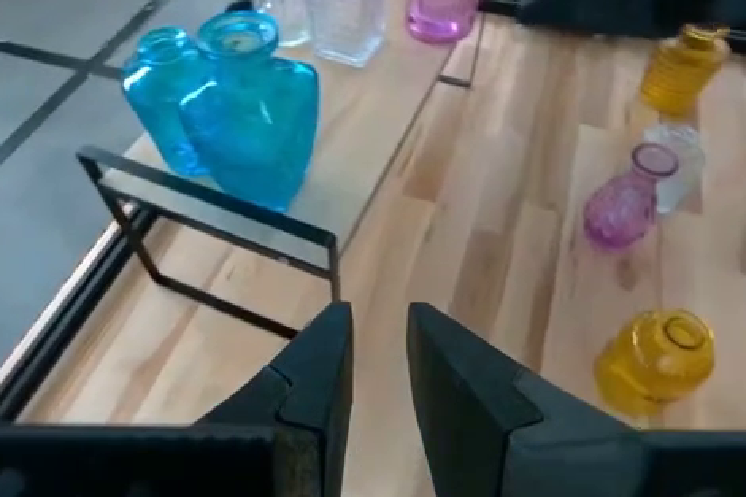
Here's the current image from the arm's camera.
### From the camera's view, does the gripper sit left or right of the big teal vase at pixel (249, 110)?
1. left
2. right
2

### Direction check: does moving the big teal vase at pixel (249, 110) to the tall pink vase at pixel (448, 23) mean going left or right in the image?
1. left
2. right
2

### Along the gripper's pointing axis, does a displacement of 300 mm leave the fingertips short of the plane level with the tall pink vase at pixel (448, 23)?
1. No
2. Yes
2

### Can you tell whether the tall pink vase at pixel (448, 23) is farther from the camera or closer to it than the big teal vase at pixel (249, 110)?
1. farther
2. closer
1

